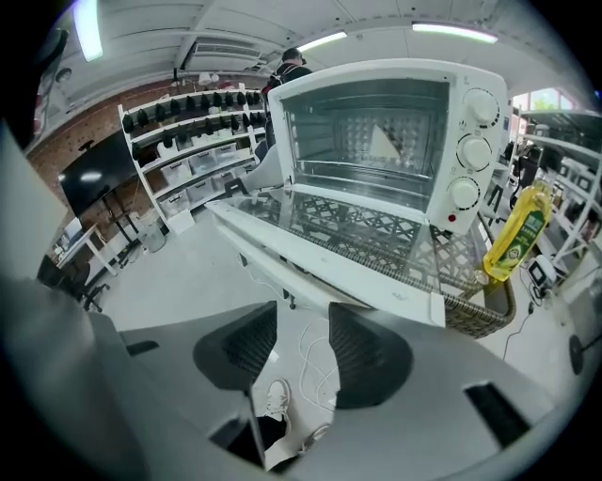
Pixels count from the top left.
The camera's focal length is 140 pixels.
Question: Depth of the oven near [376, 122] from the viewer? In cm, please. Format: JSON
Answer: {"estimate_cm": 33.1}

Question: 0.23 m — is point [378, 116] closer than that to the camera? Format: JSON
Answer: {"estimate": false}

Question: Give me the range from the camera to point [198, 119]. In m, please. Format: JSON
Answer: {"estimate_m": 1.516}

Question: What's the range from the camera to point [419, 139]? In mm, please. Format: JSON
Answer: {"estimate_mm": 284}

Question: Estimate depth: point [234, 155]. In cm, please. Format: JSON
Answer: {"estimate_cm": 230.8}

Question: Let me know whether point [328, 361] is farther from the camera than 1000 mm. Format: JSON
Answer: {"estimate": false}

